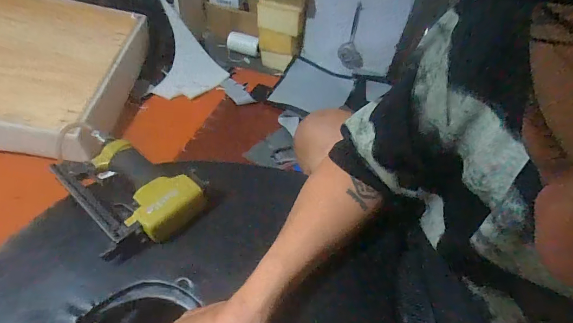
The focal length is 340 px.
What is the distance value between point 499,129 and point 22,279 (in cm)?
50.4

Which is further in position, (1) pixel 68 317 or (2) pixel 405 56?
(2) pixel 405 56

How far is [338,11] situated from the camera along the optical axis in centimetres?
127.4

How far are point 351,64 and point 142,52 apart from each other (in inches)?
28.65

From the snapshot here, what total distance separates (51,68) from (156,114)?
30.0 cm

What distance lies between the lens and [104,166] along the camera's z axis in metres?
0.468

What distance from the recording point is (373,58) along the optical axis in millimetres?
1251

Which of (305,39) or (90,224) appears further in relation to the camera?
(305,39)

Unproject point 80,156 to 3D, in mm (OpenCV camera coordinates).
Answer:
(-522, -12, 853)

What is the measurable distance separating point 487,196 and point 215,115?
919 millimetres

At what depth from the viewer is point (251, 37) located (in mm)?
1298

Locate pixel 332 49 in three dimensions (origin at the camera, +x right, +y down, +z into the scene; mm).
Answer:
(189, -464, 1387)

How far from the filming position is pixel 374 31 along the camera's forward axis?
3.999 feet

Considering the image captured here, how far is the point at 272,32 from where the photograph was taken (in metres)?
1.202

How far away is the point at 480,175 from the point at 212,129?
88.4cm

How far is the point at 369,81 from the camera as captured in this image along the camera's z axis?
127.8cm

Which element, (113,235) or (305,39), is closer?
(113,235)

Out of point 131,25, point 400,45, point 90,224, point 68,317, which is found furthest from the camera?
point 400,45

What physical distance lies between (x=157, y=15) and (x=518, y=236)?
1200mm

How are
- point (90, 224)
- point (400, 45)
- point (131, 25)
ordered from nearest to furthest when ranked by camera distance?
point (90, 224), point (131, 25), point (400, 45)

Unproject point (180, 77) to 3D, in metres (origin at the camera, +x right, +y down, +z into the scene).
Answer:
(-0.376, -0.297, 1.184)

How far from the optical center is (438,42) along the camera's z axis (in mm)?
306

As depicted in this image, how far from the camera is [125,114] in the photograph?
3.515ft
